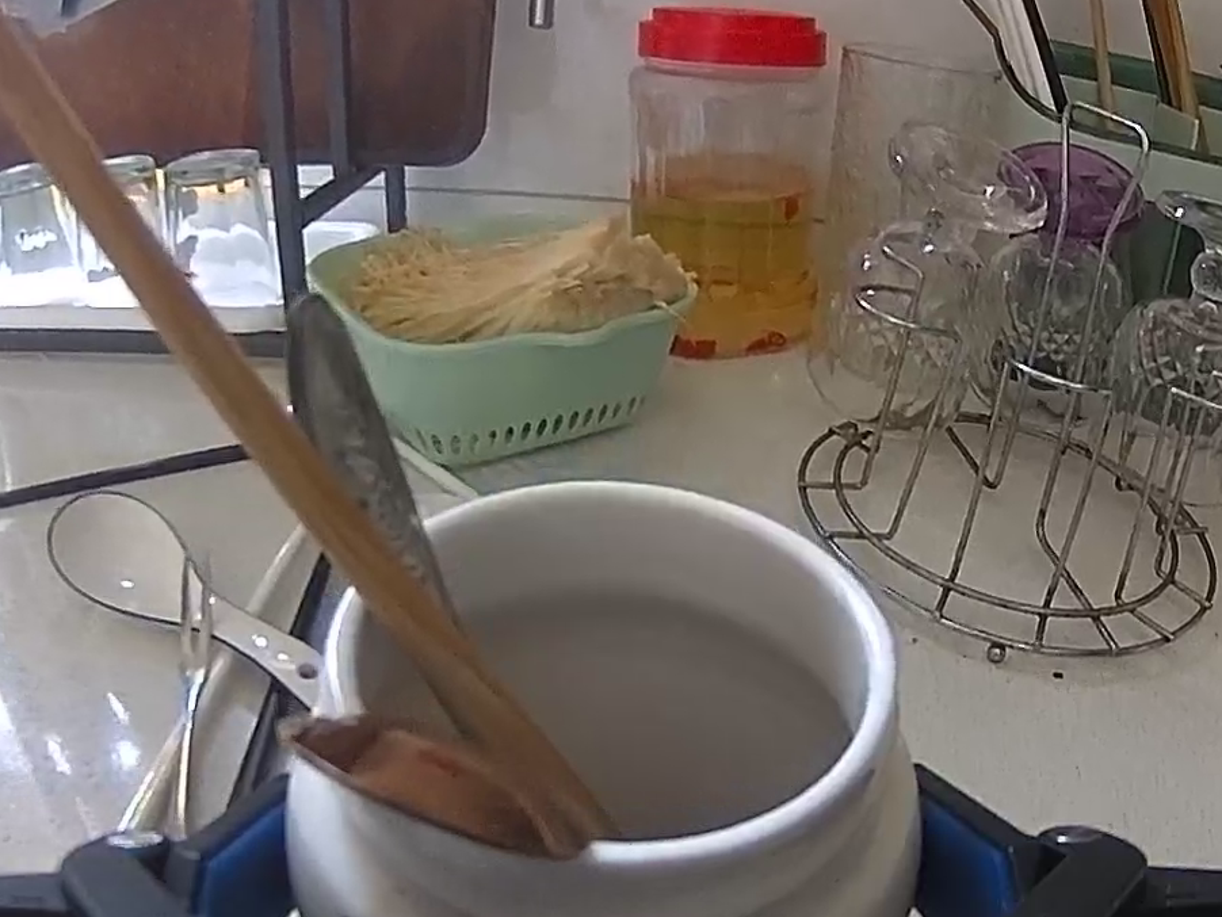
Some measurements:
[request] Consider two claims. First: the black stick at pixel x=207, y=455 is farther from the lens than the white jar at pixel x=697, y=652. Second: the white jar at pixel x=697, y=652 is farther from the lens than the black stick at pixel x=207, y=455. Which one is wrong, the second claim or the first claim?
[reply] the second claim
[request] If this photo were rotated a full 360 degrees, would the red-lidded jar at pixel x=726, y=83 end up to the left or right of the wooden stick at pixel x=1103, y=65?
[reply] left
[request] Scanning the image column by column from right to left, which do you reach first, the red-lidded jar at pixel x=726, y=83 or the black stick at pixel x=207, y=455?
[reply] the red-lidded jar
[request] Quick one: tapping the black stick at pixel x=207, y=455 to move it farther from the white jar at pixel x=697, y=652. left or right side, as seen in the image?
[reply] right
